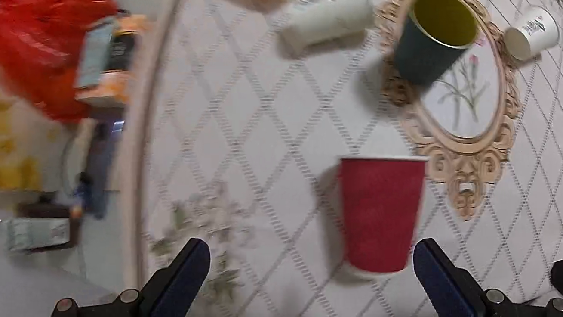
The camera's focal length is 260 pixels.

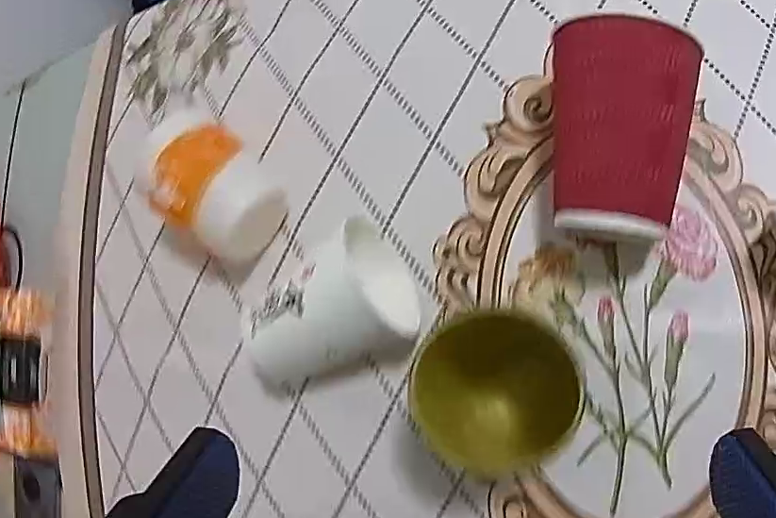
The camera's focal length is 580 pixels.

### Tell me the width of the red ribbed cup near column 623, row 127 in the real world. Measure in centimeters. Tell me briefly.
Best guess: 7.3 centimeters.

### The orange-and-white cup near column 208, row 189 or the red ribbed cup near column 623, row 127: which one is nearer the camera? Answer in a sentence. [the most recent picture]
The nearer one is the red ribbed cup.

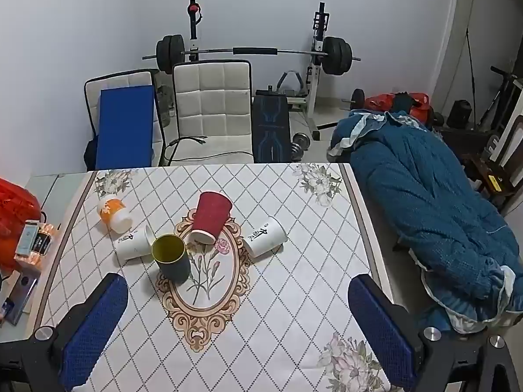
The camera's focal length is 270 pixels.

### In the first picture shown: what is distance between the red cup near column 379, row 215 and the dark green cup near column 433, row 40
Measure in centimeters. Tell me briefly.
About 15.8 centimeters apart.

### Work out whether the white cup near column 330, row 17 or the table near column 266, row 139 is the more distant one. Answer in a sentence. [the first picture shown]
The table is further away.

